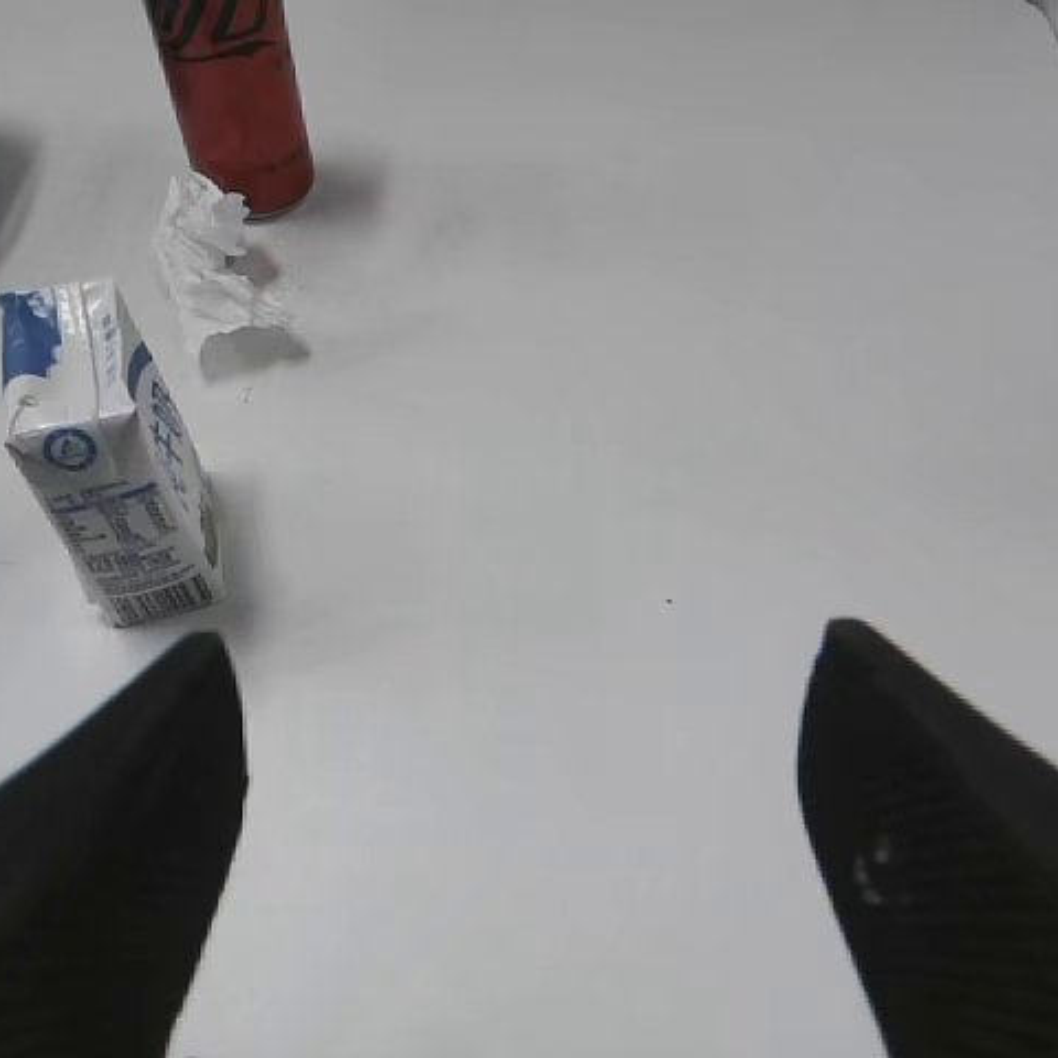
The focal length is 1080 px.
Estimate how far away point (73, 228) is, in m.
0.506
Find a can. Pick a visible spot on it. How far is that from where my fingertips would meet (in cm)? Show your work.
Where the fingertips would meet: at (530, 716), depth ≈ 12.1 cm
Can: at (223, 49), depth ≈ 44.5 cm
Ahead = object depth − fingertip depth = 44.5 − 12.1 = 32.4 cm
Right of the fingertips ≈ -12.8 cm
Down from the fingertips ≈ -20.5 cm
Total distance = √(ahead² + right² + down²) = √(32.4² + (-12.8)² + (-20.5)²) = 40.4 cm
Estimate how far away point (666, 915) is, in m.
0.313
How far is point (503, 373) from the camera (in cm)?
44.6
